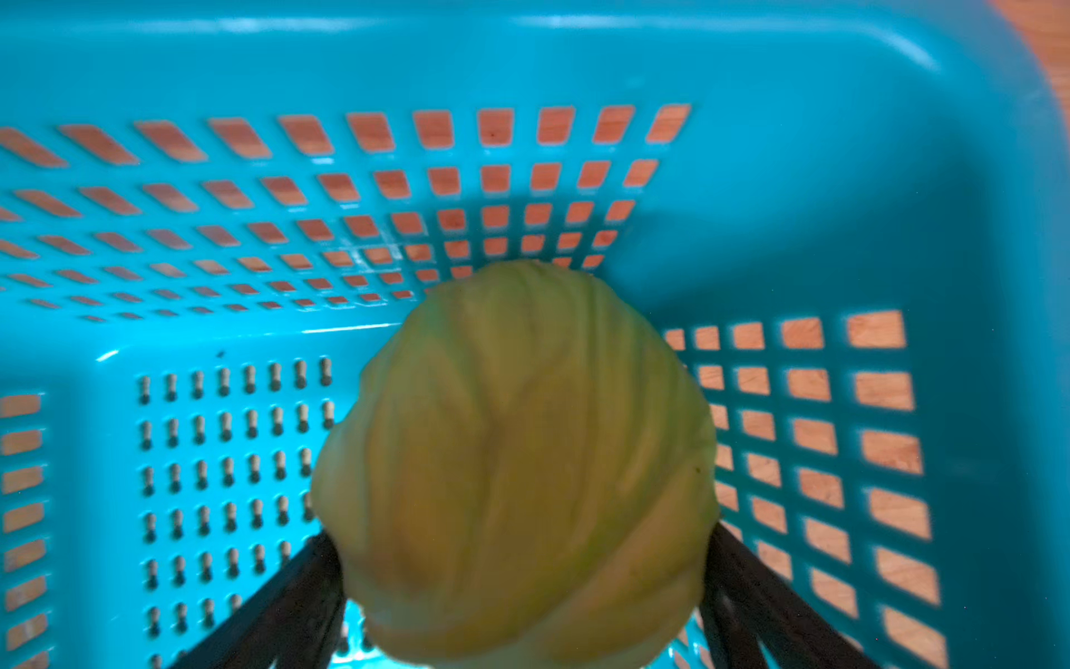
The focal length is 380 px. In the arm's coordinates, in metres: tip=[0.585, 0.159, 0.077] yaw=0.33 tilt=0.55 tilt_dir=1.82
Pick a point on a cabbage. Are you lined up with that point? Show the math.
Cabbage: pixel (514, 503)
Where the gripper would land: (517, 536)
Offset right in the picture ≈ -0.002 m
Offset up in the picture ≈ 0.016 m
Picture right, in the arm's axes = (cos(yaw), sin(yaw)) = (cos(0.33), sin(0.33)) = (0.946, 0.324)
Picture up, in the arm's axes = (-sin(yaw), cos(yaw)) = (-0.324, 0.946)
Move = offset right * picture right + offset up * picture up = -0.002 * (0.946, 0.324) + 0.016 * (-0.324, 0.946) = (-0.007, 0.014) m
Target = tip + move = (0.585, 0.159) + (-0.007, 0.014) = (0.578, 0.173) m
Length of the move = sqrt((-0.007)^2 + 0.014^2) = 0.016 m
Lined up (within 0.02 m)? 0.016 < 0.02, so yes
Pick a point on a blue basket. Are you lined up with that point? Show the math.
Blue basket: pixel (291, 198)
Where the gripper would land: (517, 536)
Offset right in the picture ≈ -0.048 m
Offset up in the picture ≈ 0.073 m
Picture right, in the arm's axes = (cos(yaw), sin(yaw)) = (cos(0.33), sin(0.33)) = (0.946, 0.324)
Picture up, in the arm's axes = (-sin(yaw), cos(yaw)) = (-0.324, 0.946)
Move = offset right * picture right + offset up * picture up = -0.048 * (0.946, 0.324) + 0.073 * (-0.324, 0.946) = (-0.069, 0.054) m
Target = tip + move = (0.585, 0.159) + (-0.069, 0.054) = (0.516, 0.213) m
Length of the move = sqrt((-0.069)^2 + 0.054^2) = 0.088 m
Lined up (within 0.02 m)? 0.088 >= 0.02, so no
